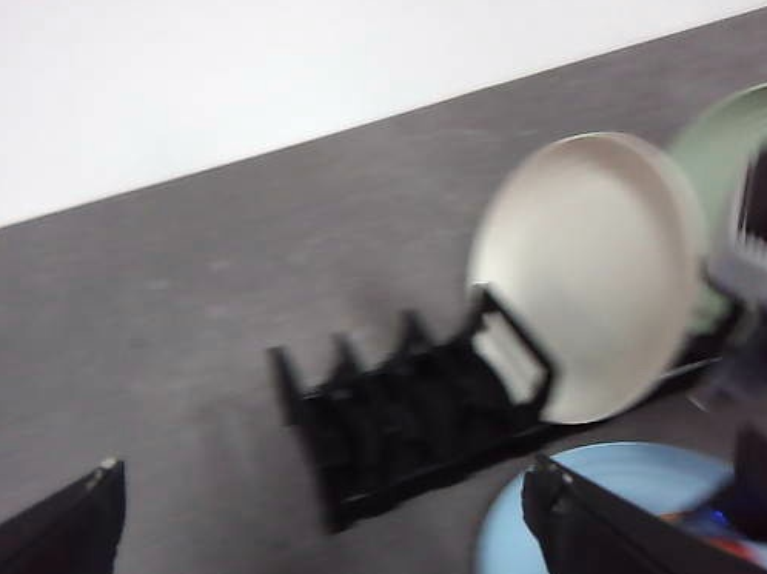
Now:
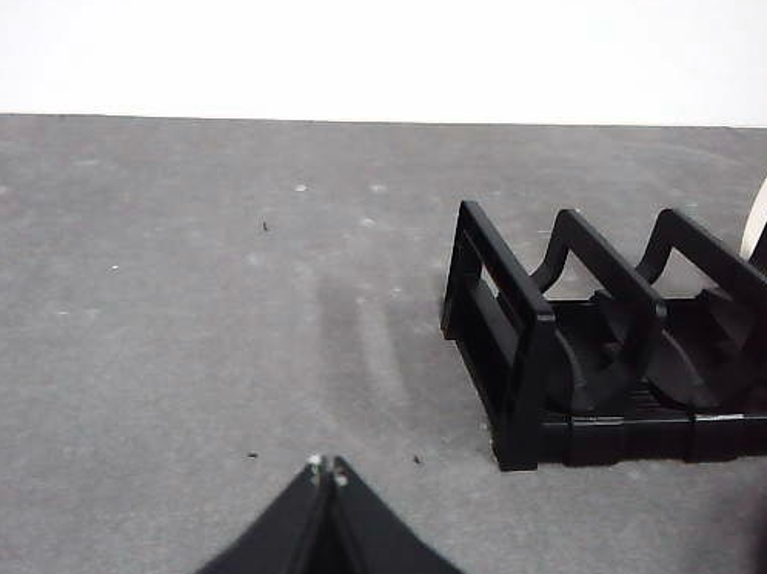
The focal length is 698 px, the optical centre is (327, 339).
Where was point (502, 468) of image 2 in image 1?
[333, 533]
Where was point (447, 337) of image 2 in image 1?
[288, 424]
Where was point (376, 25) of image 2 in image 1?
[176, 96]
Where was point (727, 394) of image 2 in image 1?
[457, 446]
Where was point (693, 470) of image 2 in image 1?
[444, 493]
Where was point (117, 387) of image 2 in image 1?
hidden
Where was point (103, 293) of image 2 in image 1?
[34, 461]
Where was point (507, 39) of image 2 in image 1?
[291, 74]
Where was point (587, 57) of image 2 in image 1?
[363, 68]
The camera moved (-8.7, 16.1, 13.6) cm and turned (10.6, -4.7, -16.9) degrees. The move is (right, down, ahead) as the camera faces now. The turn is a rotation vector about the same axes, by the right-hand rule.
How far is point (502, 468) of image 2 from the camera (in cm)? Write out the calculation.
Same point in image 1: (333, 533)
Lens distortion: small
Corrected for the turn = (333, 533) rotated by (-10.6, 4.7, 16.9) degrees = (311, 681)
Parallax in y = 681 - 468 = 213 px
Pixels from centre = 681 - 339 = 342 px
Depth = (focal length * move down - pixels from centre * move ahead) / parallax = (698 * 16.1 - 342 * 13.6) / 213 = (11237.8 - 4651.2) / 213 = 6586.6 / 213 = 30.9 cm
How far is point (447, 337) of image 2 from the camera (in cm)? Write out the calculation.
Same point in image 1: (288, 424)
Lens distortion: small
Corrected for the turn = (288, 424) rotated by (-10.6, 4.7, 16.9) degrees = (301, 550)
Parallax in y = 550 - 337 = 213 px
Pixels from centre = 550 - 339 = 211 px
Depth = (focal length * move down - pixels from centre * move ahead) / parallax = (698 * 16.1 - 211 * 13.6) / 213 = (11237.8 - 2869.6) / 213 = 8368.2 / 213 = 39.3 cm
